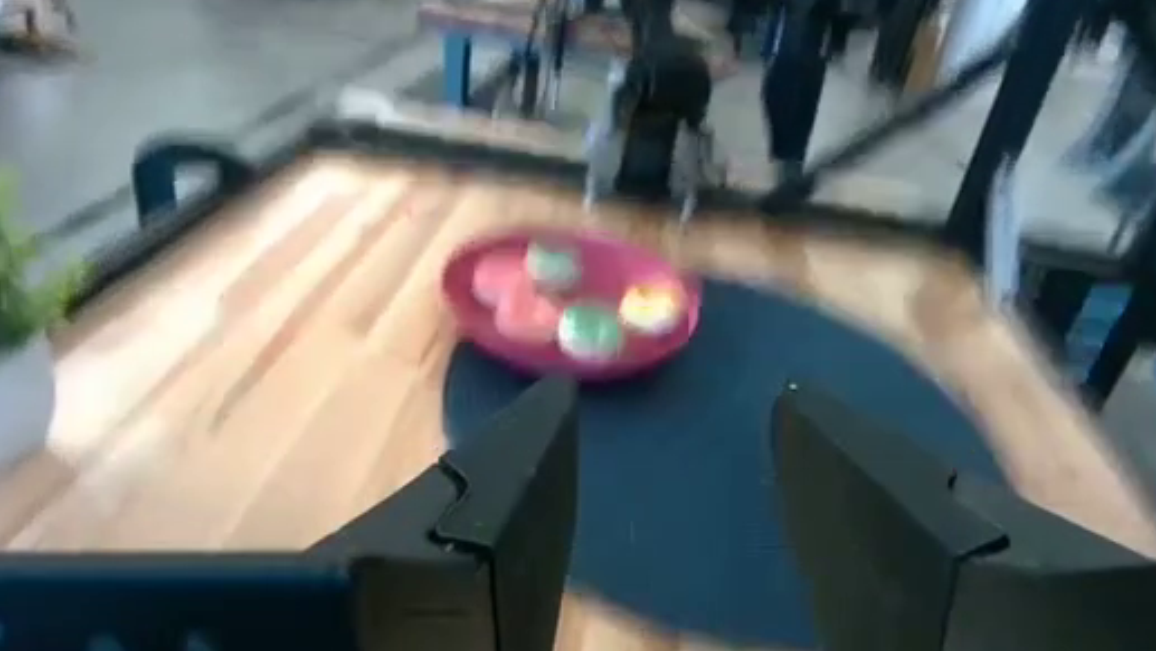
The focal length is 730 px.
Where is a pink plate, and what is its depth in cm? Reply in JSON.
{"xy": [620, 265], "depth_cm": 64.5}
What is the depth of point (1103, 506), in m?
0.483
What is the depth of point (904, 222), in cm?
84.4
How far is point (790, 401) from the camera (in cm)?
9.8
